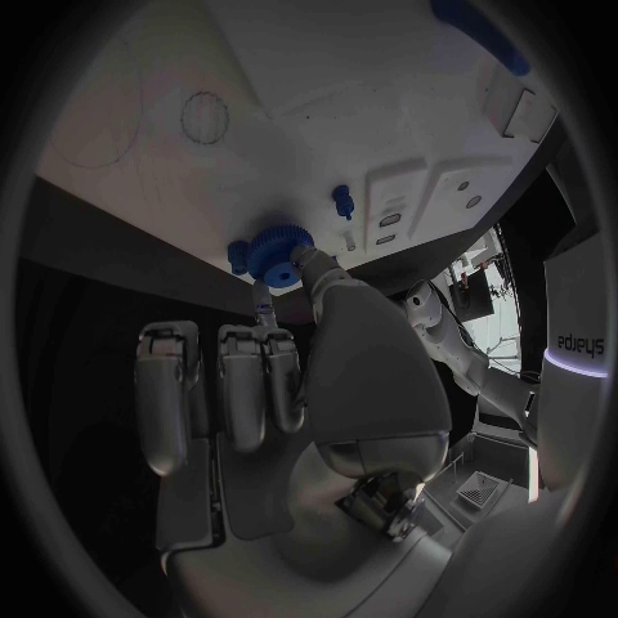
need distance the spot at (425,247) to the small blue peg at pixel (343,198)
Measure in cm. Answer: 25.0
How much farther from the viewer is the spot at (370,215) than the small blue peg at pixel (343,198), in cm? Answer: 2.8
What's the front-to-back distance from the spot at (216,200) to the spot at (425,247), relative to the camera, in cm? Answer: 16.9
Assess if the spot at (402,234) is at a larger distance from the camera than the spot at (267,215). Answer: Yes
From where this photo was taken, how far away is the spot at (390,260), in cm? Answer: 29.7
